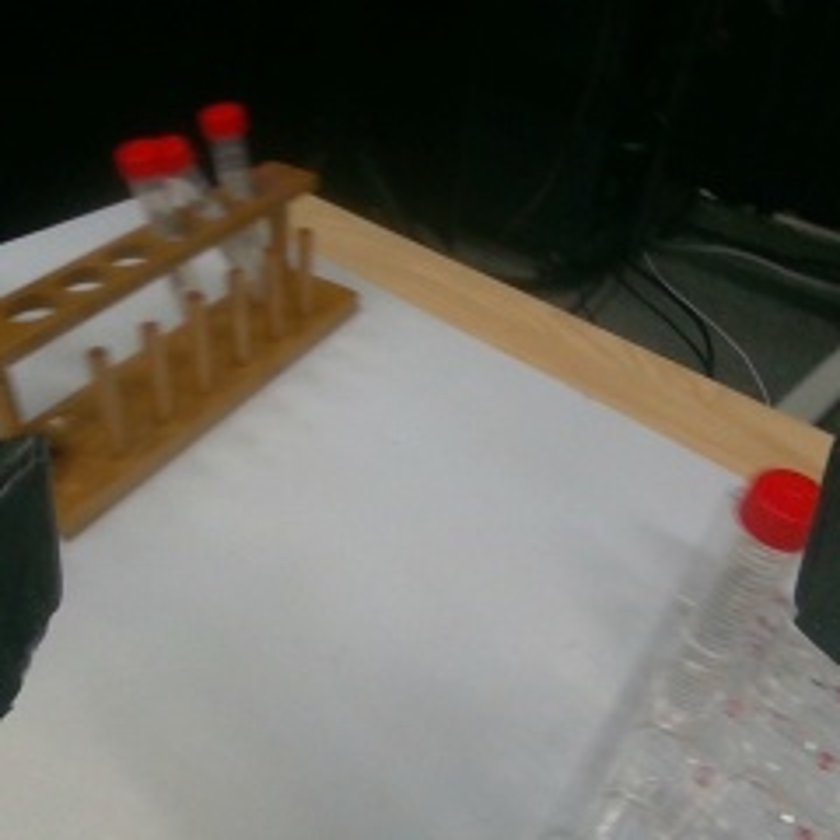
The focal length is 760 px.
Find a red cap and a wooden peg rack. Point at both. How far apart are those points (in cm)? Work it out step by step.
Red cap: at (778, 498), depth ≈ 19.2 cm
Wooden peg rack: at (155, 393), depth ≈ 37.1 cm
Gap in the image plane ≈ 20.6 cm
Depth gap = 37.1 − 19.2 = 17.9 cm
Straight-line distance = √(gap in the image plane² + depth gap²) = √(20.6² + 17.9²) = 27.3 cm
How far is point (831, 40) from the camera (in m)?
1.728
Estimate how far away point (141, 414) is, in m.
0.386
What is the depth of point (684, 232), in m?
1.944
